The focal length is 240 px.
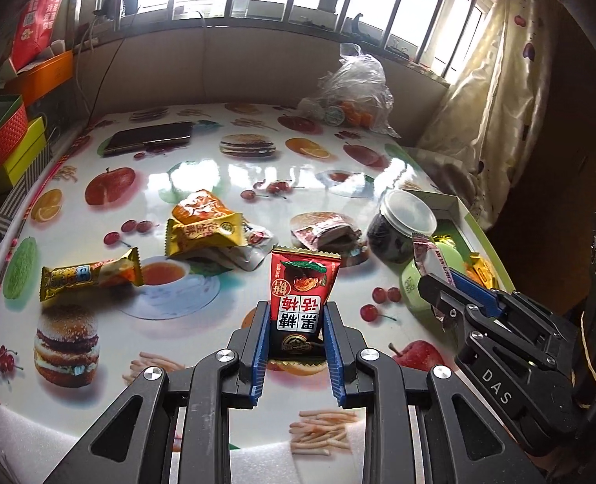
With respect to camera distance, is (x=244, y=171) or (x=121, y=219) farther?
(x=244, y=171)

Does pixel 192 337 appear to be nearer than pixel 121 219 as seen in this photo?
Yes

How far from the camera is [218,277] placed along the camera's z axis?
214mm

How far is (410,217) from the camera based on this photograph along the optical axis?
0.787 feet

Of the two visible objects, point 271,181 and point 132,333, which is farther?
point 271,181

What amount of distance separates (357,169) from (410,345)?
0.966 feet

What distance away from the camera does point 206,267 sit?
218 millimetres

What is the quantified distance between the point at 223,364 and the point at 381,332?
185 millimetres

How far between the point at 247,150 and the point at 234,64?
30.5cm

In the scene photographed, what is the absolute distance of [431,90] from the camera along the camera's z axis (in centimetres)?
60.5

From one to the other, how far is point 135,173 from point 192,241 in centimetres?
17.5

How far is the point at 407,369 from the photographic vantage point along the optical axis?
7.2 centimetres

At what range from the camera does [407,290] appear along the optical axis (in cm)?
23.3

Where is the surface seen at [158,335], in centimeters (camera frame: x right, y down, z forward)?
(-11.6, 7.8, 16.6)

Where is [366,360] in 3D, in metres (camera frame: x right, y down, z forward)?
(0.024, 0.040, 0.073)

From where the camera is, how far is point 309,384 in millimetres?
172

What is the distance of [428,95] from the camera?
61.8 cm
